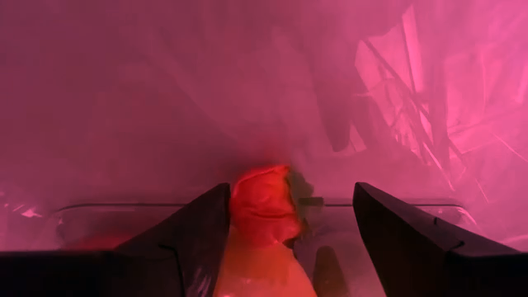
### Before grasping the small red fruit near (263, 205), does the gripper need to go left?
yes

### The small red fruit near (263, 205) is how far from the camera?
9.5 cm from the camera.

